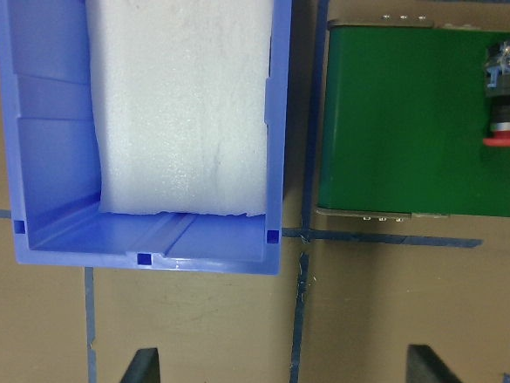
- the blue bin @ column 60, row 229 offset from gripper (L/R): 17.5cm left.
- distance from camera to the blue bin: 34.7cm.
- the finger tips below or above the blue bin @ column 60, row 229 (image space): Below.
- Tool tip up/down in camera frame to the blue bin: Up.
